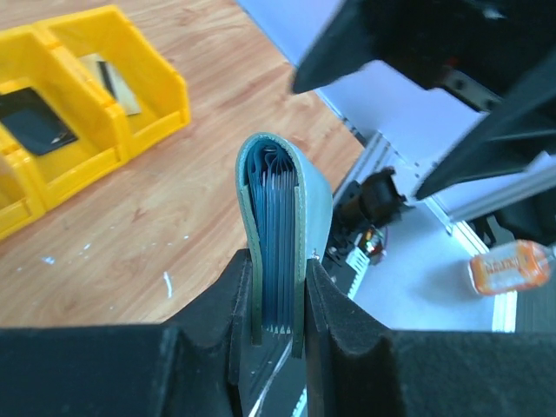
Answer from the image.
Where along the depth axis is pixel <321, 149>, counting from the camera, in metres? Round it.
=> 0.77
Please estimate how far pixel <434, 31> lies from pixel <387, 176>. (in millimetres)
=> 410
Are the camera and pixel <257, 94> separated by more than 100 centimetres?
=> no
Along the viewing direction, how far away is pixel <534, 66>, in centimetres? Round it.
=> 18
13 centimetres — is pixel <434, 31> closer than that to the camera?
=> no
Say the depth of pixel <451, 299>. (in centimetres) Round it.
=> 82
